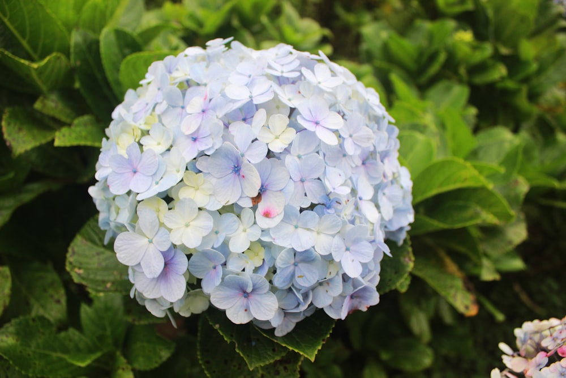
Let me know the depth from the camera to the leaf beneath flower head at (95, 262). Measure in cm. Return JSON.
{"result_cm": 36.7}

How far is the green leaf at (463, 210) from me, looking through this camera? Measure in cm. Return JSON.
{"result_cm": 44.6}

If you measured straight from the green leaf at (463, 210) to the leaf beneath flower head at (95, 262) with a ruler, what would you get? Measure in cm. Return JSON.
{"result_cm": 25.4}

